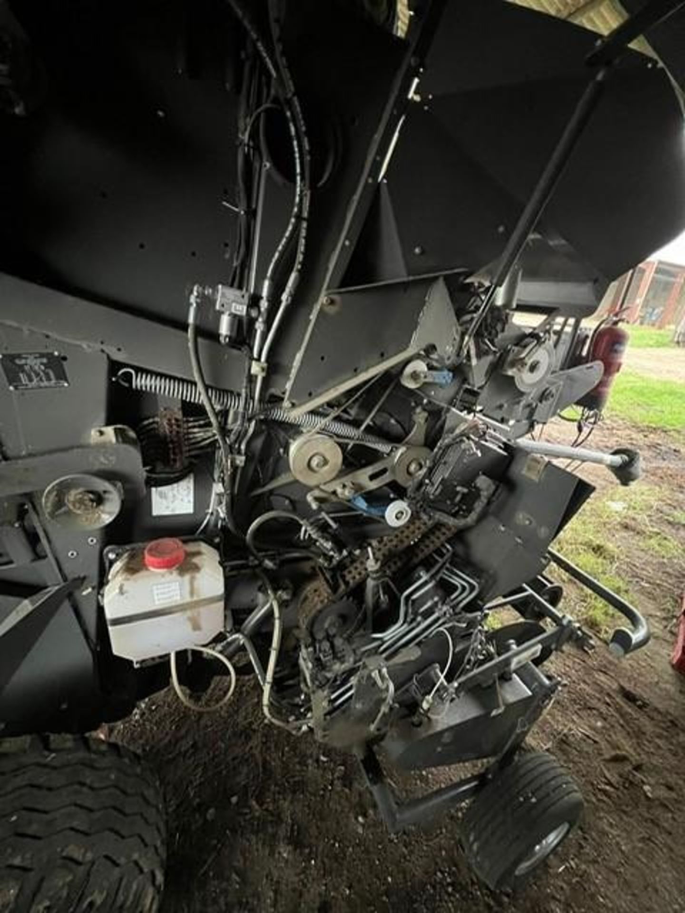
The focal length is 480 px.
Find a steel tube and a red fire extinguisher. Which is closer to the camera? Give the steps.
Steel tube: at (572, 453), depth ≈ 163.7 cm
Red fire extinguisher: at (609, 358), depth ≈ 270.8 cm
Compare the depths: 163.7 < 270.8
Answer: steel tube
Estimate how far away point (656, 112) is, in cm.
103.3
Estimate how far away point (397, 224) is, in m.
1.119
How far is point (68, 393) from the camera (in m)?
1.073
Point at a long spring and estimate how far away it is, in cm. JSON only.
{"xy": [233, 403], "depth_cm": 119.4}
